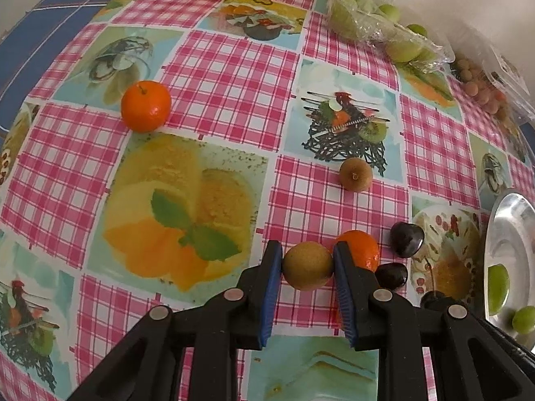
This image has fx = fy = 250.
(1) Would the small round brown-orange fruit at (355, 173) go between two walls 40 mm apart? True or false?
Solution: True.
(2) how far away is the shiny round steel bowl at (516, 239) from the camera in this shot
Measure in millimetres. Just the number.
Solution: 252
(3) Which is further off, the orange at (145, 105) or the smooth green oval fruit at (498, 274)?
Solution: smooth green oval fruit
(4) Depth of the small round brown-orange fruit at (355, 173) from the viewer in millimetres? Just the number.
Solution: 177
